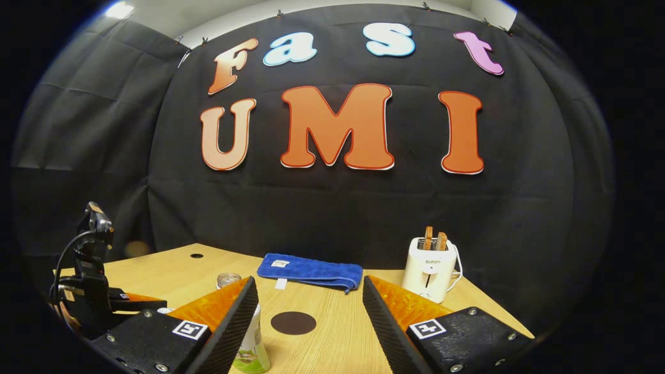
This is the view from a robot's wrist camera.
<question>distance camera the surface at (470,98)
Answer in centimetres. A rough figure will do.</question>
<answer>53 cm</answer>
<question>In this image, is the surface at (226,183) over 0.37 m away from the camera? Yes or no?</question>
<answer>yes</answer>
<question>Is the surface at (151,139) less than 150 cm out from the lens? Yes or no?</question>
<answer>yes</answer>
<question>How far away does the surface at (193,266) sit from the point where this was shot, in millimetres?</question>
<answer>529 mm</answer>
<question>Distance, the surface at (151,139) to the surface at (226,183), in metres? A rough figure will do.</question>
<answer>0.65 m</answer>
